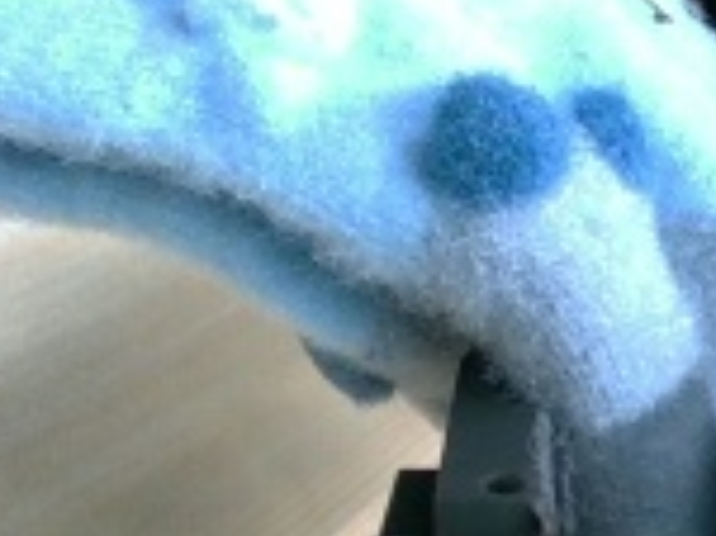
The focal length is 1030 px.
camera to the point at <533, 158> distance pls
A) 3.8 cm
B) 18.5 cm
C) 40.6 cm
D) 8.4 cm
D
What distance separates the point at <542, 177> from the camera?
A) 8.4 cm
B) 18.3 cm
A
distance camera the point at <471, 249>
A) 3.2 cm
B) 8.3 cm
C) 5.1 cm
B
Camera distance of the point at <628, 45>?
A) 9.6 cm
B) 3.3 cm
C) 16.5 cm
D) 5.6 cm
A
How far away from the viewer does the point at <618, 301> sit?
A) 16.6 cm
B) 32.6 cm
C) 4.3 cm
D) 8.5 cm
D
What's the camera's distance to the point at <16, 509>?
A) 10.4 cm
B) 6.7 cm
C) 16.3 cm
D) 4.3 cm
C
